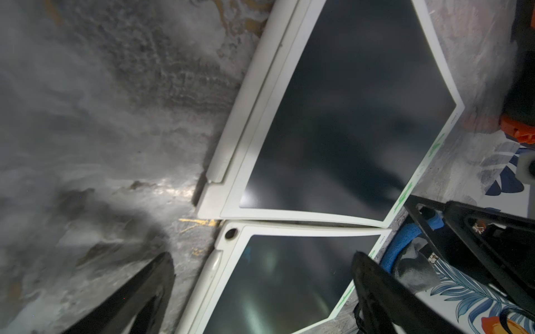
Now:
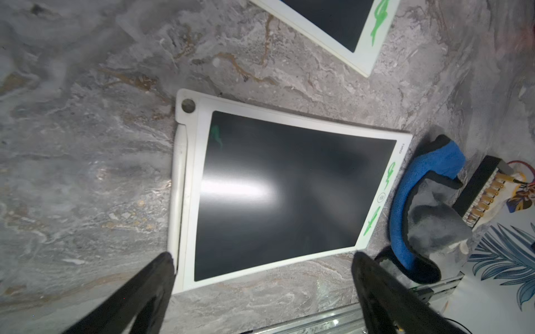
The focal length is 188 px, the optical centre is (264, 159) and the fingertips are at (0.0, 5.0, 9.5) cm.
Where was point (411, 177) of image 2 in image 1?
[403, 240]
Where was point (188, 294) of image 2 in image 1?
out of view
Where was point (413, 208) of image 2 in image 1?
[400, 262]
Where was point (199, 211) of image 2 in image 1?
[220, 298]
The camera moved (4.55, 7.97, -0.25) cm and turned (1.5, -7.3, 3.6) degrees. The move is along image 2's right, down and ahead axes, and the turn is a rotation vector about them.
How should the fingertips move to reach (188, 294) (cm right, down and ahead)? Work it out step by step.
Same point in image 1: out of view, so can't triangulate
Depth by eye ~ 17.6 cm
Right of the camera ~ -7.1 cm
Down from the camera ~ 11.9 cm
From the fingertips = (right, down, depth) - fingertips = (-7.1, 11.9, 17.6) - (0.0, 5.0, 9.5) = (-7.1, 6.9, 8.1) cm
Would the fingertips close on that exact spot? no
